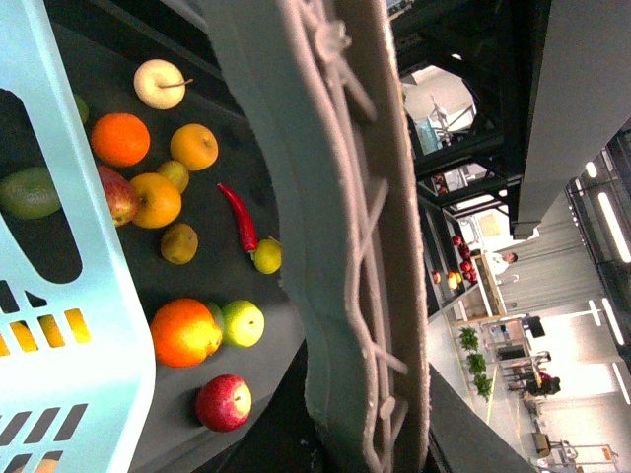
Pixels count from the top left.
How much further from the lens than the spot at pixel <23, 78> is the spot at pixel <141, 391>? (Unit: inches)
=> 1.5 inches
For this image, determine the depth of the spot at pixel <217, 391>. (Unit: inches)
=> 22.4 inches
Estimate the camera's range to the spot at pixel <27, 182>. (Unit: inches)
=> 16.8 inches
